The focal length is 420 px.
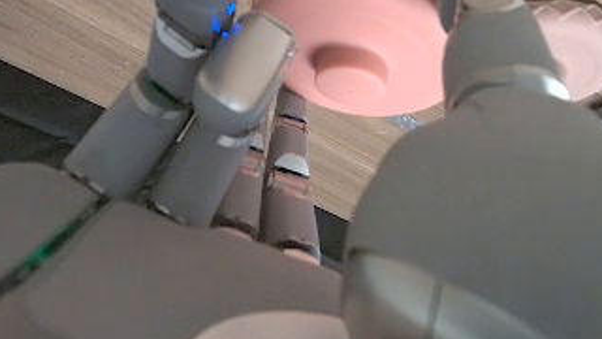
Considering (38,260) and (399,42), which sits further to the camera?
(399,42)

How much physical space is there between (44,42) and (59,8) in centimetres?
7.0

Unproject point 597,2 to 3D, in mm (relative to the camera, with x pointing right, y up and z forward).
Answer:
(139, 74, 203)

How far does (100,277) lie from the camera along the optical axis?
6.1cm

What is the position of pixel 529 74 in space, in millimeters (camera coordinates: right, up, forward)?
(40, 16, 77)

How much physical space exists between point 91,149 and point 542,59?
0.091 metres

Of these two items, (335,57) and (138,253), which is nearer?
(138,253)

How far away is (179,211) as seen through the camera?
3.58 inches

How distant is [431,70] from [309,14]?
42mm

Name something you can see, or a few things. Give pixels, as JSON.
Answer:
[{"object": "pink ring", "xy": [345, 38]}]

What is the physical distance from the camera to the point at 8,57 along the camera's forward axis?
1.337 ft

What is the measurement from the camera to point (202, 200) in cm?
9.4

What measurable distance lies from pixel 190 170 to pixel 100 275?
0.036 metres

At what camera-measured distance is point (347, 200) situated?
1.742ft

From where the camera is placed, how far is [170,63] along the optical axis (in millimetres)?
93

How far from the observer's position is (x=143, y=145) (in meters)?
0.091

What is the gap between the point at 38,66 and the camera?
1.346 ft

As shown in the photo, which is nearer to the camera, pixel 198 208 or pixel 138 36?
pixel 198 208
